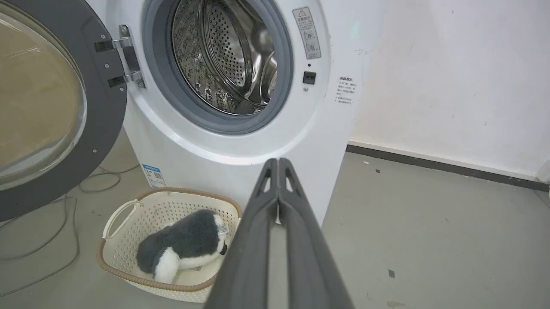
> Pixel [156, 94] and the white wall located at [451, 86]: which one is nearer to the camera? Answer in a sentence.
Between pixel [156, 94] and the white wall located at [451, 86], the one that comes first in depth is pixel [156, 94].
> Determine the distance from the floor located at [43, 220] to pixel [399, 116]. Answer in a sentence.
As the crow flies, the floor located at [43, 220] to pixel [399, 116] is 133.9 centimetres.
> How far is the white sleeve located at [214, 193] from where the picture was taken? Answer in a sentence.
This image doesn't seem to have a white sleeve in it.
